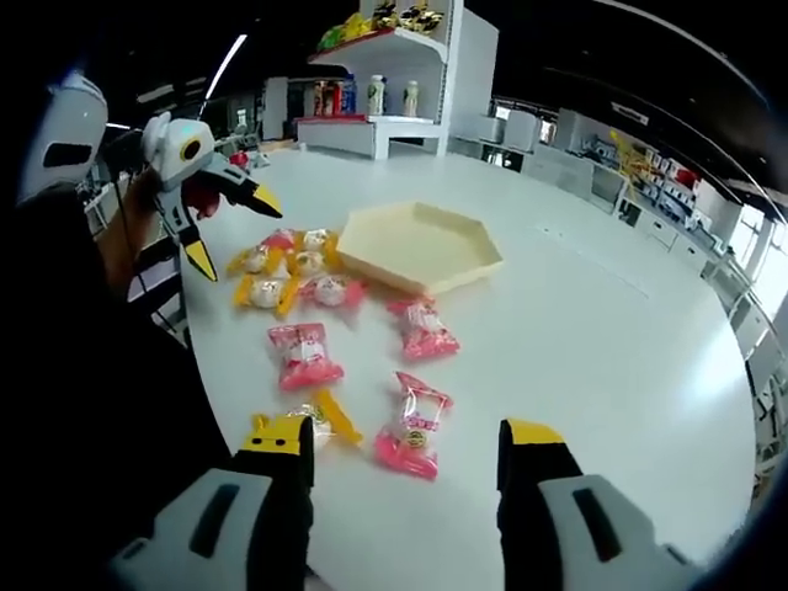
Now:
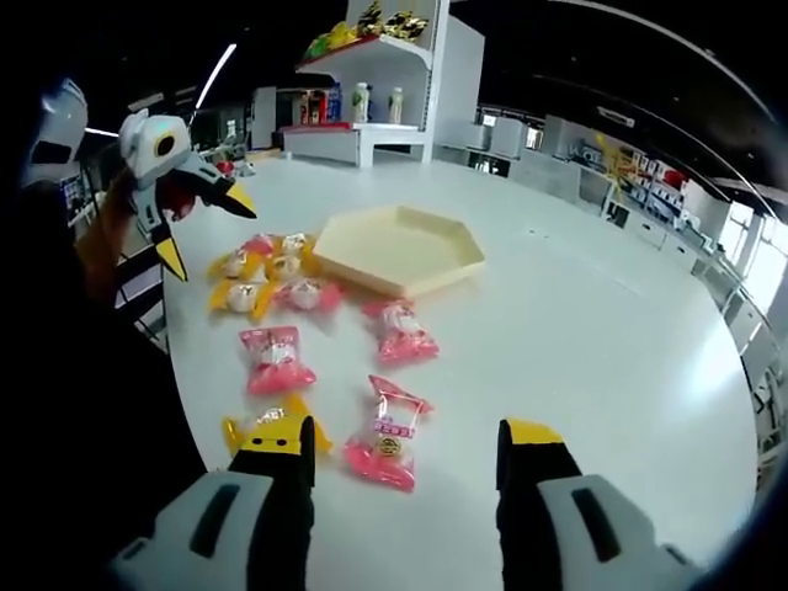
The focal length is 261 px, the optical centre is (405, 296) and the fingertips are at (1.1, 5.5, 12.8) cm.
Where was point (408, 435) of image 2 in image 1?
[432, 428]
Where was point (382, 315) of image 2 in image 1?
[406, 314]
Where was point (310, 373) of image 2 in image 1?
[339, 370]
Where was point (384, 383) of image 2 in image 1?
[411, 379]
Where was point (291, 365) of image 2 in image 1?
[320, 362]
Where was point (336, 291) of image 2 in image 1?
[359, 287]
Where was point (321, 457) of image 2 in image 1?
[350, 449]
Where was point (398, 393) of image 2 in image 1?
[424, 389]
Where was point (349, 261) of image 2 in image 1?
[372, 259]
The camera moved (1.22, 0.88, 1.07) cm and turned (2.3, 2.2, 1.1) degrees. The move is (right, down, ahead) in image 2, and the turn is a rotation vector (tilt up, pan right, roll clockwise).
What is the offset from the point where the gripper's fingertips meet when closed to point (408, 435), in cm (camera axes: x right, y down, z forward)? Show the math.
Match in image 1: (432, 428)
Lens distortion: too large to triangulate
Depth by eye ≈ 13.8 cm
Right of the camera ≈ 0.2 cm
Down from the camera ≈ 8.2 cm
Offset = (right, down, depth) - fingertips = (0.2, 8.2, 13.8) - (1.1, 5.5, 12.8) = (-0.9, 2.7, 1.0) cm
Between the fingers? no
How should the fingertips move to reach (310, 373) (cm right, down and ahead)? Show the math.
Match in image 1: (339, 370)
Lens distortion: too large to triangulate
Depth by eye ≈ 17.2 cm
Right of the camera ≈ -6.7 cm
Down from the camera ≈ 5.5 cm
Offset = (right, down, depth) - fingertips = (-6.7, 5.5, 17.2) - (1.1, 5.5, 12.8) = (-7.8, 0.0, 4.4) cm
Between the fingers? no
